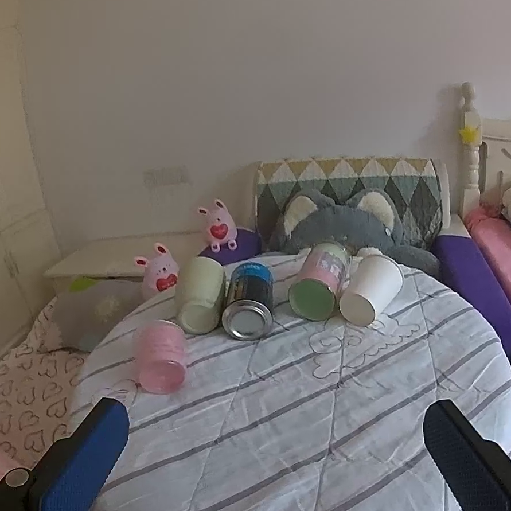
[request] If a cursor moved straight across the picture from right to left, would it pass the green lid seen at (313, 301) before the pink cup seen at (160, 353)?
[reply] yes
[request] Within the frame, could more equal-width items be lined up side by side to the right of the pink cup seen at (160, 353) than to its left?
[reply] yes
